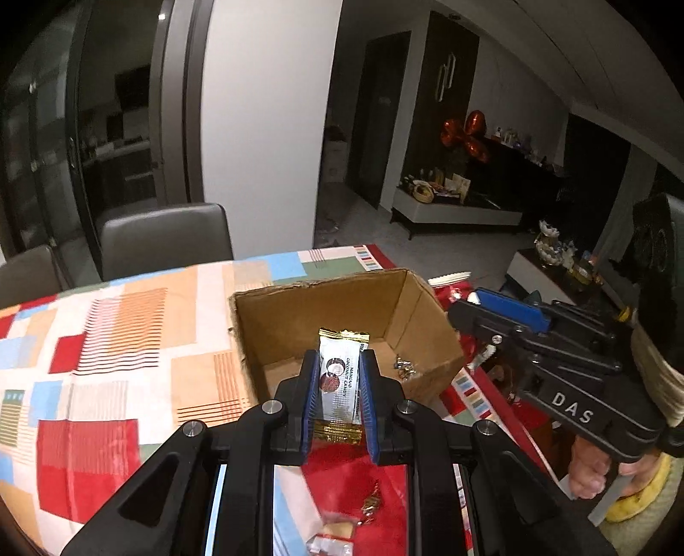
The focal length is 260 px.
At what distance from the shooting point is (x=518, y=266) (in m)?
1.670

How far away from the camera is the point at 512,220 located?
280.3 cm

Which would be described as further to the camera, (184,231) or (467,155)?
(467,155)

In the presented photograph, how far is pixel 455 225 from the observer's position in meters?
2.641

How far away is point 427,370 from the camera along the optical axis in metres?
0.224

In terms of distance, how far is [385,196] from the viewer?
2651mm

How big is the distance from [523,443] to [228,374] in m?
0.481

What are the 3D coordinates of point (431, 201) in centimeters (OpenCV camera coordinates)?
(83.3, -79.9, 216.0)

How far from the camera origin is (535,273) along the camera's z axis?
153.8 cm

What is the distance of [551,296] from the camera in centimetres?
141.9

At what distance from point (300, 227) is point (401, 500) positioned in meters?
1.394

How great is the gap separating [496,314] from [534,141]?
4.104 meters

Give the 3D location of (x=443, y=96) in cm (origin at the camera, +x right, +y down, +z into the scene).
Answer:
(95.6, -178.8, 178.5)

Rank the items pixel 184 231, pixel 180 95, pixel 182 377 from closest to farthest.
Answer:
pixel 182 377 → pixel 184 231 → pixel 180 95

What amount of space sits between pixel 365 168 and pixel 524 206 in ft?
7.512

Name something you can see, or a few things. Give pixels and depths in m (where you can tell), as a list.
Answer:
- table (107, 342)
- open cardboard box (432, 355): 0.328 m

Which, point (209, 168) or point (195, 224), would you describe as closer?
point (195, 224)

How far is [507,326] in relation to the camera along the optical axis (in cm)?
11.8
